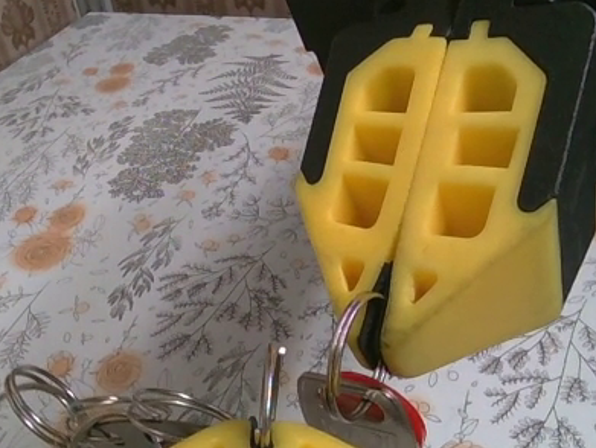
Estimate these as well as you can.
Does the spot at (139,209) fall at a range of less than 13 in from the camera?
no
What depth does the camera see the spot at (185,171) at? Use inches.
20.2 in
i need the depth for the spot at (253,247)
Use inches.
16.9 in
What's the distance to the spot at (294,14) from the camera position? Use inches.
6.2 in
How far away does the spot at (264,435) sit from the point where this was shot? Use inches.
3.3 in
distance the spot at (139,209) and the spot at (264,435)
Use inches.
16.1 in
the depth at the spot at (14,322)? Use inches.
15.0 in
